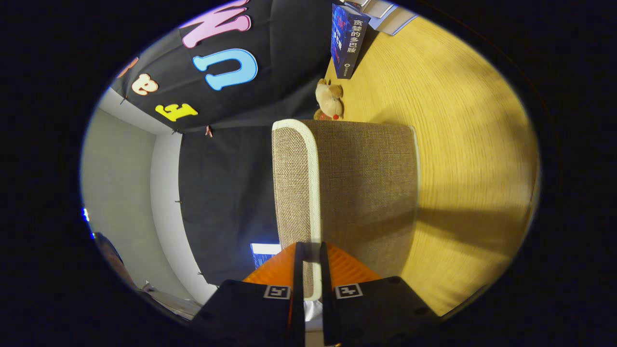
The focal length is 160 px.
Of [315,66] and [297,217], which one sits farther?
[315,66]

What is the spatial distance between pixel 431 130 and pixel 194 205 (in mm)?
1622

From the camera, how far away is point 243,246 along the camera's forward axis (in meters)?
1.106

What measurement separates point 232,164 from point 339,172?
1.225m

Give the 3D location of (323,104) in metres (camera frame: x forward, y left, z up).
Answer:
(0.464, -0.033, 0.285)

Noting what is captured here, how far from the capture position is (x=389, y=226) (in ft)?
0.548

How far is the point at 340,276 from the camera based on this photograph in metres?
0.079

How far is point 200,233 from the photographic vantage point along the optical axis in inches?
44.03

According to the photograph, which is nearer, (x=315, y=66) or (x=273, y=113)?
(x=315, y=66)

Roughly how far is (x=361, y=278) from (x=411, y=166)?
0.523 feet

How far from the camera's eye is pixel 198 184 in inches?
45.61

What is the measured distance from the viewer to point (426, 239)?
0.509 feet

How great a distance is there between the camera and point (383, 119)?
0.803ft

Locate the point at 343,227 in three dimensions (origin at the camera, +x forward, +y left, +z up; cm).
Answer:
(14.7, -3.0, -5.4)

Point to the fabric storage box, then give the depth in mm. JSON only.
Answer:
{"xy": [356, 193], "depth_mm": 148}

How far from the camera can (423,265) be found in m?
0.146

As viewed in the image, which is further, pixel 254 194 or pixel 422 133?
pixel 254 194

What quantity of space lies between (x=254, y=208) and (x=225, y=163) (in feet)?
1.621
